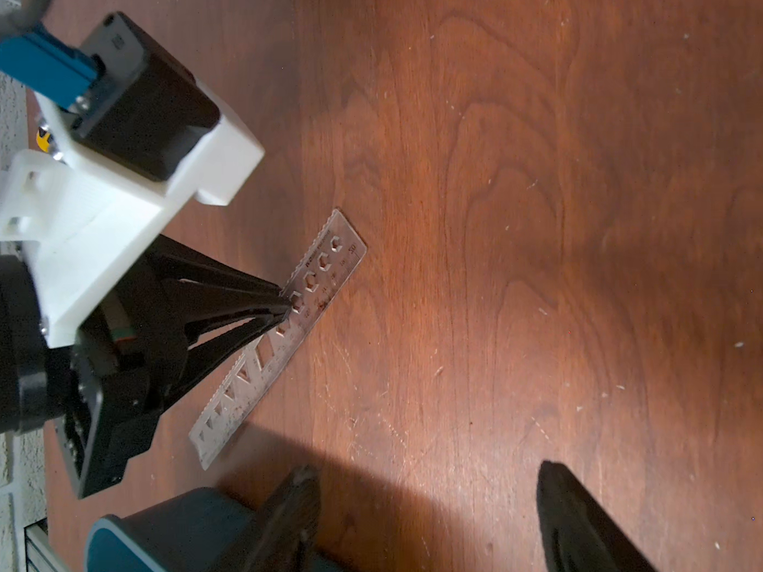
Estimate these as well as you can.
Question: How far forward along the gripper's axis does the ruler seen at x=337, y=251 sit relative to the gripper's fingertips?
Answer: 4.9 inches

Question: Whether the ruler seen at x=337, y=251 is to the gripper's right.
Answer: no

